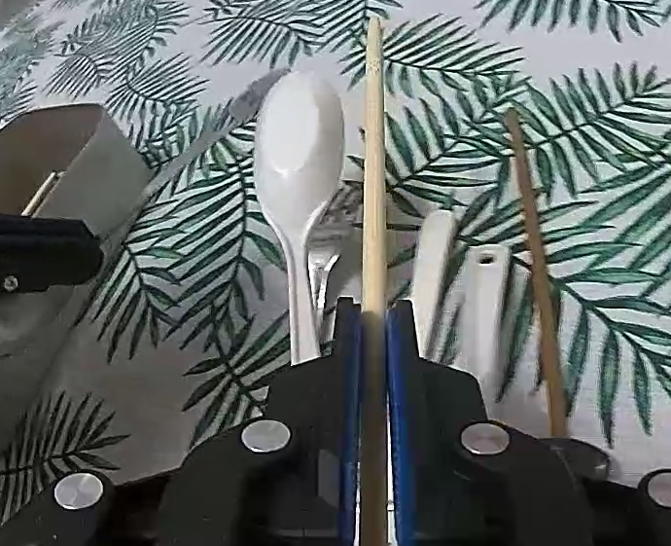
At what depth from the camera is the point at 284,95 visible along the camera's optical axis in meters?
0.21

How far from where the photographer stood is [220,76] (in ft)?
1.26

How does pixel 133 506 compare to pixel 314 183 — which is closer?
pixel 133 506

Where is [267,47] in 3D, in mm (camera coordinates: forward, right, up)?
(384, -47, 151)

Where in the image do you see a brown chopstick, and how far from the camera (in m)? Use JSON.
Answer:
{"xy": [537, 255], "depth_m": 0.212}

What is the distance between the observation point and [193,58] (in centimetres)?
41.9

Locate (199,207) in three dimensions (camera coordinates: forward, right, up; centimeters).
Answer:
(30.5, -7.1, 3.3)

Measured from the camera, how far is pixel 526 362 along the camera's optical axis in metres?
0.19

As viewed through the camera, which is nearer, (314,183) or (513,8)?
(314,183)

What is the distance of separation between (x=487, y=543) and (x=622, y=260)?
159mm

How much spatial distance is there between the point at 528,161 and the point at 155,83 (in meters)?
0.29

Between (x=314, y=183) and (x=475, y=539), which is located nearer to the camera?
(x=475, y=539)

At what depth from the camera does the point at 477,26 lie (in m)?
0.31

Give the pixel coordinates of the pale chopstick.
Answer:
[374, 178]

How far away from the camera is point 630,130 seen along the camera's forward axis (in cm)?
23.2

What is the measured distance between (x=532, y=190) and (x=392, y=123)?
89mm

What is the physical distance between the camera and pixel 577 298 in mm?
200

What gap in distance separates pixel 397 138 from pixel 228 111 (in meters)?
0.12

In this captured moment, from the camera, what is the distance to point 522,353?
0.20m
